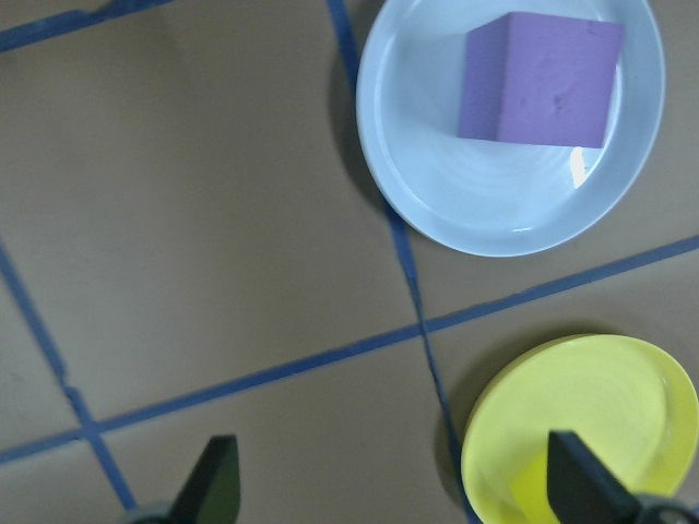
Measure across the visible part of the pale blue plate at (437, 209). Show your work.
Physical size ≈ 19.4 cm
Edges: (358, 128), (658, 128)
Size in the image = 658 - 358 = 300 px
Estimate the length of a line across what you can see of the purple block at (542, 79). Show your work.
Physical size ≈ 8.3 cm
Edges: (464, 71), (612, 88)
Size in the image = √((612 - 464)² + (88 - 71)²) = 149 px
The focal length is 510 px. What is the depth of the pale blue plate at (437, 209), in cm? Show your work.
Depth = focal length × physical size / size in the image = 510 × 19.4 / 300 = 33.0 cm
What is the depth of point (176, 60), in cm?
30.5
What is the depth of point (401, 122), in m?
0.316
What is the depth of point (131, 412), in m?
0.353
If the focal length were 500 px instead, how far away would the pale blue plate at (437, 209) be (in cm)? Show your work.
Depth = focal length × physical size / size in the image = 500 × 19.4 / 300 = 32.3 cm
